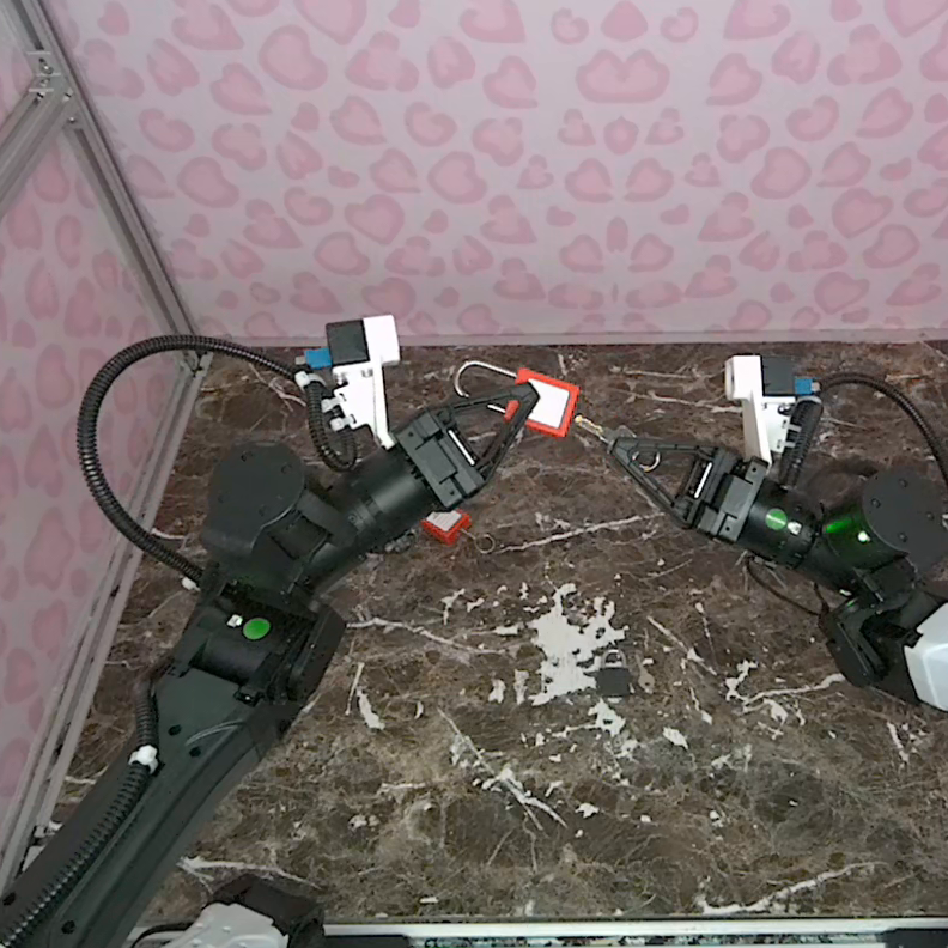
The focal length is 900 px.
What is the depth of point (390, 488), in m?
0.584
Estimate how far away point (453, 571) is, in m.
1.006
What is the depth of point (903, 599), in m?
0.625
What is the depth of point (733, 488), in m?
0.619
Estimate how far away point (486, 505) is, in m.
1.063
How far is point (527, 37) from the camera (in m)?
0.951
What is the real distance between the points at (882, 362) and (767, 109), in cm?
39.0
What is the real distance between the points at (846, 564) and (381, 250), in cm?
75.7
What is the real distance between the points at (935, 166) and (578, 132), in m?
0.429
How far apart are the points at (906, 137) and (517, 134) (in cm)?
45.0
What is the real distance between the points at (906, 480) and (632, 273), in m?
0.645
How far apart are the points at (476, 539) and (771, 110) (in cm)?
58.9
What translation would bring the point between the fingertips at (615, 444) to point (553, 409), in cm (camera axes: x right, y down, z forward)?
-4.6, -2.6, -3.5
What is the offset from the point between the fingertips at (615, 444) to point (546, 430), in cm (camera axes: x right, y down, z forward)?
-5.1, -1.1, -3.9
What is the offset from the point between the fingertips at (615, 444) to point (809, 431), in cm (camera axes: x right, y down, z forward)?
13.7, -1.0, -2.8
